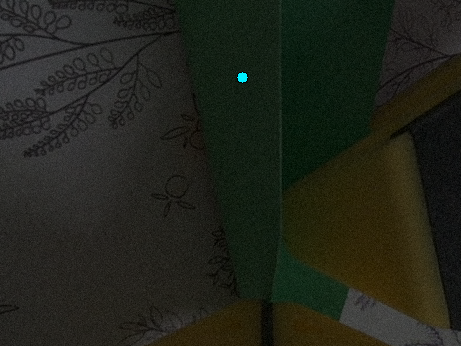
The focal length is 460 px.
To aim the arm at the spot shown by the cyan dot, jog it one centimetre left and four centimetres up.
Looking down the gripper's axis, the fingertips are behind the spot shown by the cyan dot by three centimetres.
